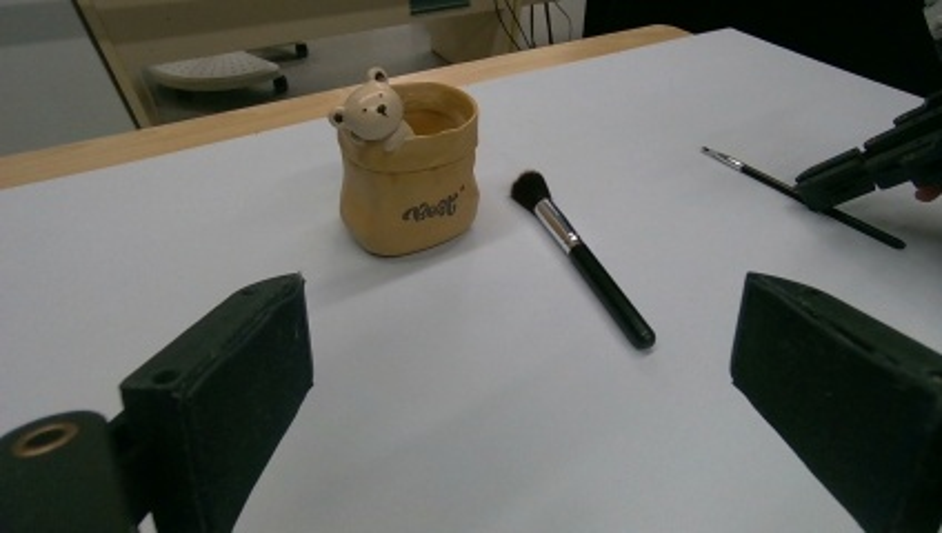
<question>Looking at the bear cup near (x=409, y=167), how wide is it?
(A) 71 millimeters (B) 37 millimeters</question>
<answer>A</answer>
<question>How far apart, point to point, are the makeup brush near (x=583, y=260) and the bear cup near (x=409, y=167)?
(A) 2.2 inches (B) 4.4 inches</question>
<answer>B</answer>
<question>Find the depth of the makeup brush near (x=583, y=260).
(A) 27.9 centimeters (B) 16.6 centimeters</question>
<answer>A</answer>
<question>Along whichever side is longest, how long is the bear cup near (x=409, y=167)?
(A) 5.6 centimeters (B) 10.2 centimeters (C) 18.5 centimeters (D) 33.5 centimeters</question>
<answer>B</answer>
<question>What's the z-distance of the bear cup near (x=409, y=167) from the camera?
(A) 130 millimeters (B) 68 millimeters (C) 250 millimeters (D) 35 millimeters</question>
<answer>C</answer>
